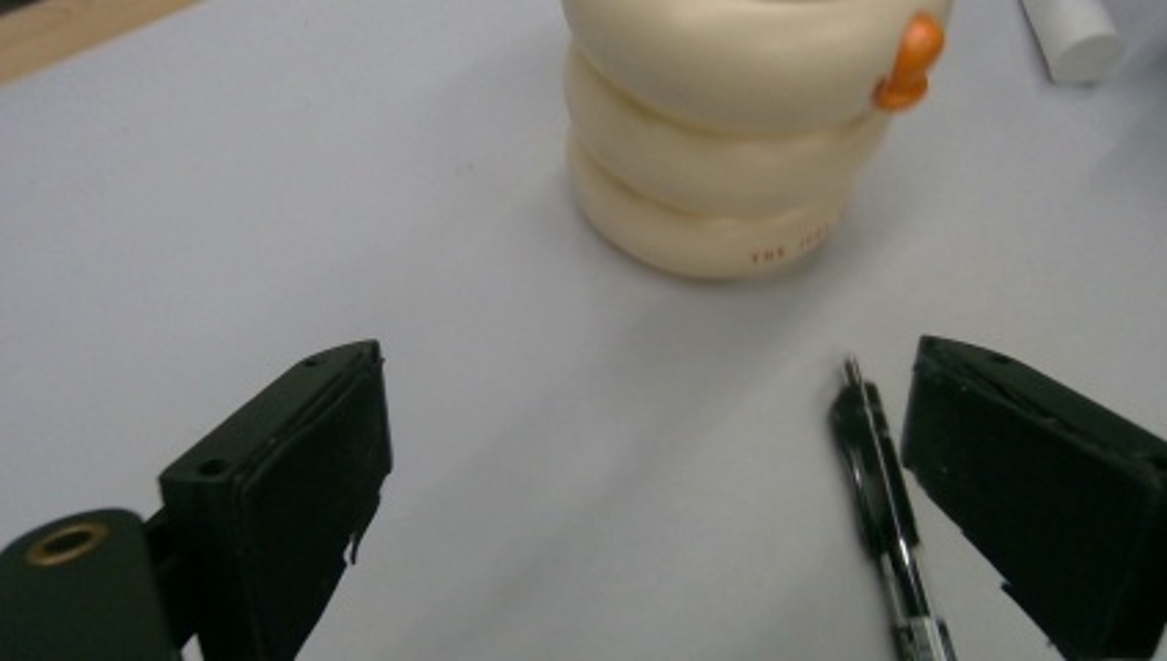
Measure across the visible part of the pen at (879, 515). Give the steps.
Physical size ≈ 1.4 cm
Opposite edges: (860, 521), (910, 506)
Apparent size = √((910 - 860)² + (521 - 506)²) = 52 px
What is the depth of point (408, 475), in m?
0.18
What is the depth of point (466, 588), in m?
0.16
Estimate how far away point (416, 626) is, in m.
0.16
